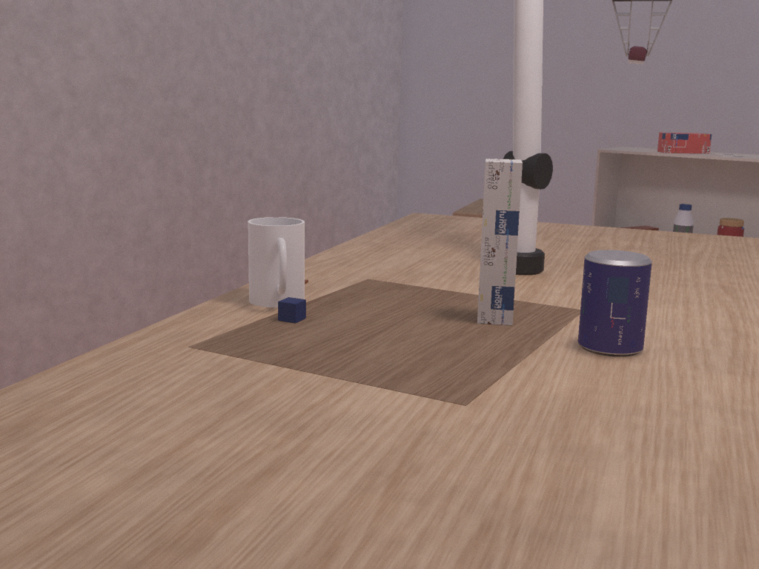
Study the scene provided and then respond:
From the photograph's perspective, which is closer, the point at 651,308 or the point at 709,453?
the point at 709,453

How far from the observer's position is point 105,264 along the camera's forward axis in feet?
11.375

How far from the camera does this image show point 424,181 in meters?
5.027

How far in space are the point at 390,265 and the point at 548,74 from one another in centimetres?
336.3

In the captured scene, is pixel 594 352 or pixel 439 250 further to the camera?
pixel 439 250

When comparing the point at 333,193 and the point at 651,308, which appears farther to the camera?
the point at 333,193

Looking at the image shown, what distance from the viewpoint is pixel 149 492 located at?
607 mm

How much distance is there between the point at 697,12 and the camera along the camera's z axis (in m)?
3.975

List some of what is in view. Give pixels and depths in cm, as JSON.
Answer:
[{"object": "can", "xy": [614, 302], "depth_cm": 92.5}, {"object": "box", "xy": [499, 241], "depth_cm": 103.3}]

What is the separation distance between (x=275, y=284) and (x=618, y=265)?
446mm

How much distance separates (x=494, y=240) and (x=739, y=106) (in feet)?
11.119

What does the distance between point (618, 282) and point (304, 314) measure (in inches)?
15.24

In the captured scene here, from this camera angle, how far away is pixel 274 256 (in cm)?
110.3

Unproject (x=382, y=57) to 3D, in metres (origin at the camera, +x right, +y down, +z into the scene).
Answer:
(0.019, -1.309, 4.819)

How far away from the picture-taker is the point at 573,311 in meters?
1.131

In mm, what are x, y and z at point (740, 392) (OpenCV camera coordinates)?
(362, 108, 838)

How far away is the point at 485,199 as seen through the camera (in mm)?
1024

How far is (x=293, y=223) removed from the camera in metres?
1.160
